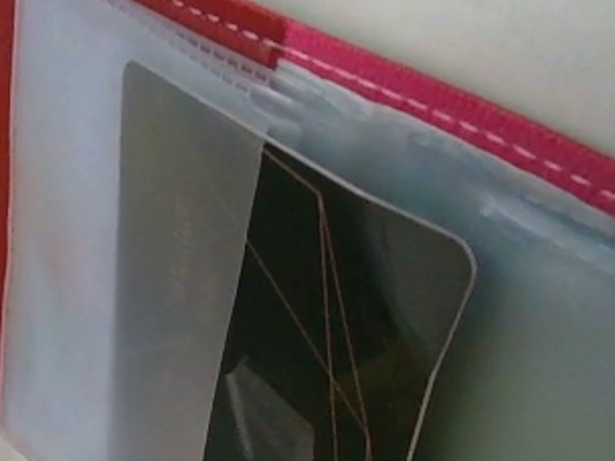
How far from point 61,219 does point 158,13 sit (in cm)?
4.2

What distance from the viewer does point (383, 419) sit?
0.284 feet

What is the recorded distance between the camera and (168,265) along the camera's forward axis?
0.109m

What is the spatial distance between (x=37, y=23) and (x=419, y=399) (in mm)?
78

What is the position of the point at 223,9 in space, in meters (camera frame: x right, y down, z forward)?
(-0.010, -0.026, 0.093)

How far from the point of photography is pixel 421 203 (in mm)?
84

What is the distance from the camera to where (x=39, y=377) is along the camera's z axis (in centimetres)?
14.7

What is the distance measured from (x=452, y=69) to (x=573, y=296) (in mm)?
25

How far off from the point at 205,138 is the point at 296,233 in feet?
0.060

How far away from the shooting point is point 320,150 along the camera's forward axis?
0.089 meters

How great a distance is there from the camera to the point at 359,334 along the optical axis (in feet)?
0.284

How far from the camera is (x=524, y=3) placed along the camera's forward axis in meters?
0.074

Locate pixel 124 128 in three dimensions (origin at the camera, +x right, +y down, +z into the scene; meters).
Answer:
(-0.025, -0.014, 0.108)

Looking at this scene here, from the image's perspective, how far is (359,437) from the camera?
89mm

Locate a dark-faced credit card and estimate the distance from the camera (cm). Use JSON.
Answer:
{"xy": [332, 415], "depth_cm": 9.2}

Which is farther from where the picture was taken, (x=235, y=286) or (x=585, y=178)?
(x=235, y=286)
